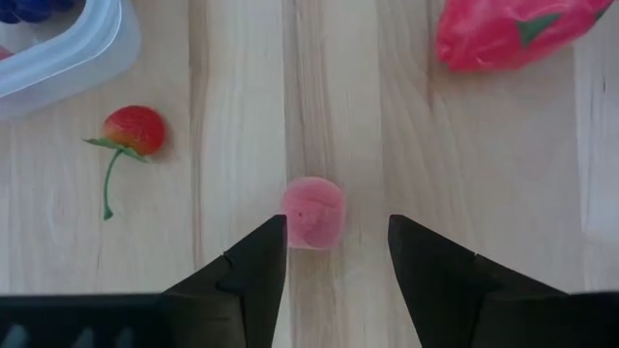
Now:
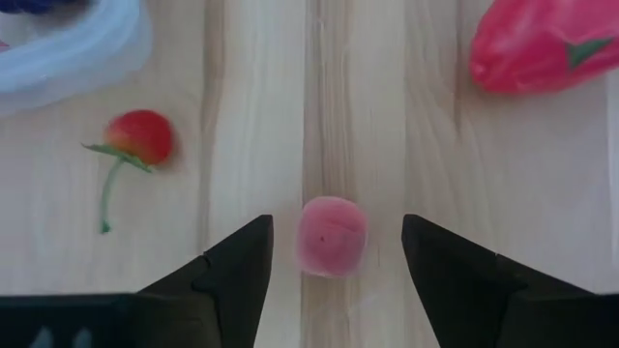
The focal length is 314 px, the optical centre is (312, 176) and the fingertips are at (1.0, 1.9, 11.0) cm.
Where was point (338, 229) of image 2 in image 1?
[318, 206]
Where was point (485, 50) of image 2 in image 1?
[448, 31]
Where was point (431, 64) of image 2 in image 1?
[403, 46]
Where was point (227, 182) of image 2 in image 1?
[217, 169]
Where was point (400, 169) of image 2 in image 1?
[377, 149]
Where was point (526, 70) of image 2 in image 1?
[485, 48]
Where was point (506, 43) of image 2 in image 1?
[465, 24]
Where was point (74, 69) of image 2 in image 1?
[69, 70]
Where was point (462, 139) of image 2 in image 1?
[435, 117]
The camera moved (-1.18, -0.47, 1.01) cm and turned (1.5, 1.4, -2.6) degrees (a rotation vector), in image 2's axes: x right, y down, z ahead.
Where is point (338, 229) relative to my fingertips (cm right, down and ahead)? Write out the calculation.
In image 1: (318, 206)
Lens distortion: small
With the camera's turn undone = (318, 206) rotated by (-1.5, -1.4, 2.6) degrees = (309, 214)
Parallax in x = 309 − 338 = -29 px
Pixels from centre = 309 − 312 = -3 px
Depth = (focal length × move right − pixels from centre × move ahead) ÷ parallax = (314 × (-1.18) − (-3) × 1.01) ÷ (-29) = (-370.52 − (-3.03)) ÷ (-29) = -367.49 ÷ (-29) = 12.7 cm
Right of the camera = (x − centre x) × depth ÷ focal length = (338 − 312) × 12.7 ÷ 314 = 1.1 cm
Down from the camera = (y − centre y) × depth ÷ focal length = (229 − 176) × 12.7 ÷ 314 = 2.1 cm
Offset = (right, down, depth) − fingertips = (1.1, 2.1, 12.7) − (1.0, 1.9, 11.0) = (0.1, 0.2, 1.7) cm
Between the fingers? no
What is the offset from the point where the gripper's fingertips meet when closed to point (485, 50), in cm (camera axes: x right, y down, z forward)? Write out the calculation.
In image 1: (448, 31)
Lens distortion: small
With the camera's turn undone = (448, 31) rotated by (-1.5, -1.4, 2.6) degrees = (444, 48)
Parallax in x = 444 − 485 = -41 px
Pixels from centre = 444 − 312 = 132 px
Depth = (focal length × move right − pixels from centre × move ahead) ÷ parallax = (314 × (-1.18) − 132 × 1.01) ÷ (-41) = (-370.52 − 133.32) ÷ (-41) = -503.84 ÷ (-41) = 12.3 cm
Right of the camera = (x − centre x) × depth ÷ focal length = (485 − 312) × 12.3 ÷ 314 = 6.8 cm
Down from the camera = (y − centre y) × depth ÷ focal length = (50 − 176) × 12.3 ÷ 314 = -4.9 cm
Offset = (right, down, depth) − fingertips = (6.8, -4.9, 12.3) − (1.0, 1.9, 11.0) = (5.8, -6.8, 1.3) cm
Between the fingers? no
